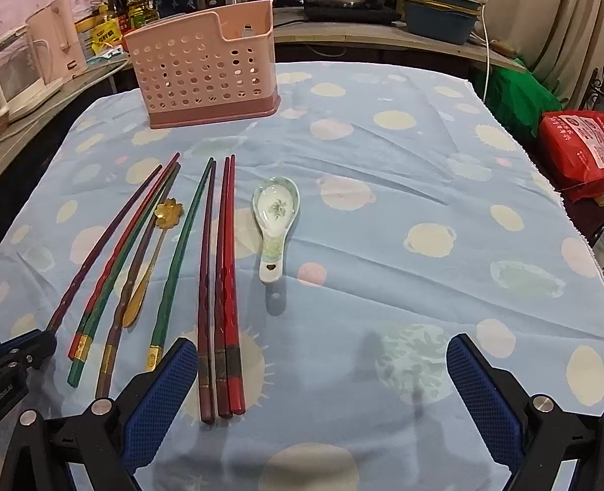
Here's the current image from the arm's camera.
Q: What is the depth value of point <243, 129>?
A: 33.5 centimetres
Q: How far into the scene is point <105, 34>, counting from the camera?
A: 65.3 centimetres
Q: Give me the range from the camera to point <95, 331>.
A: 18.1 centimetres
Q: Distance of point <267, 342> from the lens?
A: 17.4 centimetres
Q: How much is the distance from point <132, 419> to point <420, 139>?
A: 33.9 centimetres
Q: How much is the distance from point <95, 331> to point <105, 34>?
A: 100.0 centimetres
Q: how far point <267, 342> from point <243, 129>
A: 25.4 centimetres
Q: depth of point <420, 139>
A: 30.5 centimetres
